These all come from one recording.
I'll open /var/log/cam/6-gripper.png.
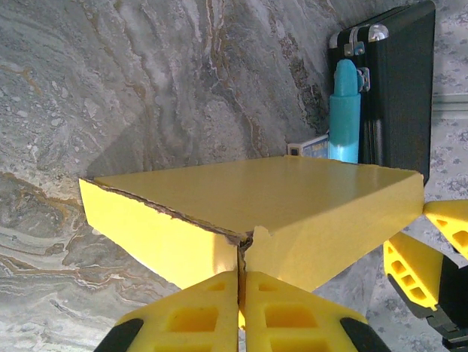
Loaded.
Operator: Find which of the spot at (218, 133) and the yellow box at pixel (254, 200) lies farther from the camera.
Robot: spot at (218, 133)
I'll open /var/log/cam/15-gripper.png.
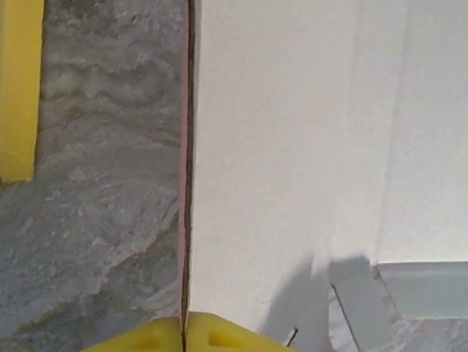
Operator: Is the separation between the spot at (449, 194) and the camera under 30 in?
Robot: yep
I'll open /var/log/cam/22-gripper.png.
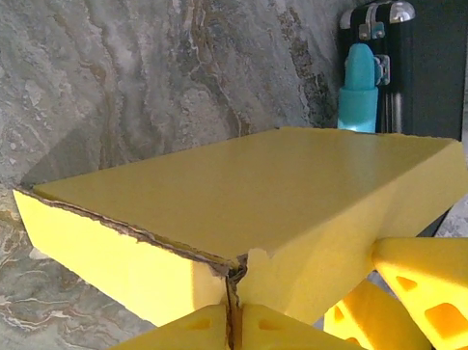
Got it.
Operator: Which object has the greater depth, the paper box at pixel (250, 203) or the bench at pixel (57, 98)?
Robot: bench
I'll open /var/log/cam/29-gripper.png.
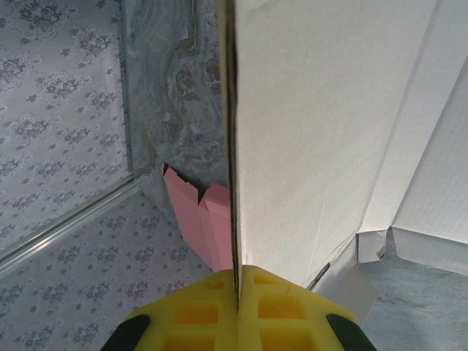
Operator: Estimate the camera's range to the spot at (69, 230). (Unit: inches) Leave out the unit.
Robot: 27.8
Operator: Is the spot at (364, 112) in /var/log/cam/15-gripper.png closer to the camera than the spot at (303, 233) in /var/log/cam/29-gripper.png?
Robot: nope
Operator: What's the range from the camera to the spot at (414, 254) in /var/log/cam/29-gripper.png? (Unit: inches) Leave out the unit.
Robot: 8.1
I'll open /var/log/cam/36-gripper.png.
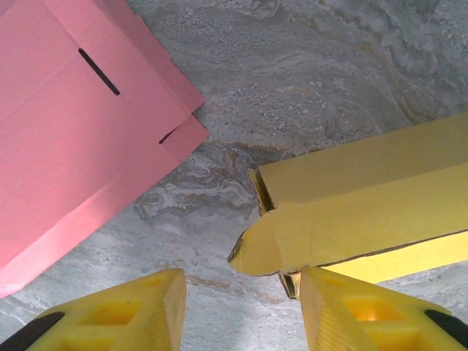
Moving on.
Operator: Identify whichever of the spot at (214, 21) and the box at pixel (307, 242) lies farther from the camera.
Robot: spot at (214, 21)
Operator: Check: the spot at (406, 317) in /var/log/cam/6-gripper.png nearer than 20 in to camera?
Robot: nope
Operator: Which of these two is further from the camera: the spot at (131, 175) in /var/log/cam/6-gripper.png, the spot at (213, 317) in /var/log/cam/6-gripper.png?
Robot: spot at (131, 175) in /var/log/cam/6-gripper.png
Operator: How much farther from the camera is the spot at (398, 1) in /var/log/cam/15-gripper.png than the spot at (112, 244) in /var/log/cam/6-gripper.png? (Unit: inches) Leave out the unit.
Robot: 1.8
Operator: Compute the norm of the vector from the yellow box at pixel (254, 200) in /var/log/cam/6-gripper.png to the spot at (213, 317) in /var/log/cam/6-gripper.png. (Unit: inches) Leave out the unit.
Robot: 2.9
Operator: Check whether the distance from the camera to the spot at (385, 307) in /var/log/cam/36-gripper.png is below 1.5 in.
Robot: nope
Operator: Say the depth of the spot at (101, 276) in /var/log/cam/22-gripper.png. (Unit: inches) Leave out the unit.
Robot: 5.2
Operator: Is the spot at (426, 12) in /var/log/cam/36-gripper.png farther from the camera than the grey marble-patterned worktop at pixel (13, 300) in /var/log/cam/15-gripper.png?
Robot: nope
